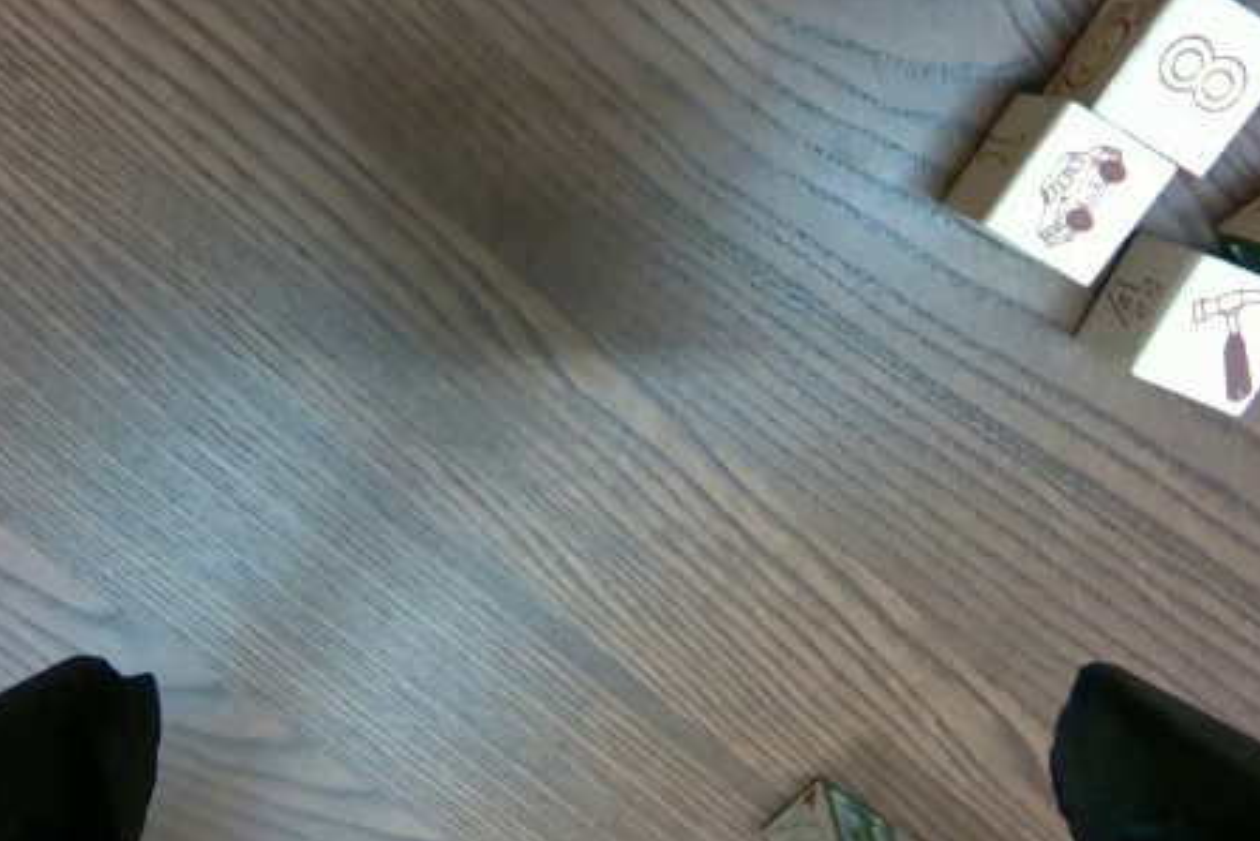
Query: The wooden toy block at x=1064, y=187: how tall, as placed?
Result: around 3.1 centimeters
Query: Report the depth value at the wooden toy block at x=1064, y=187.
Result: around 19.5 centimeters
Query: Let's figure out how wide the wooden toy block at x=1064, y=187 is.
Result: around 3.8 centimeters
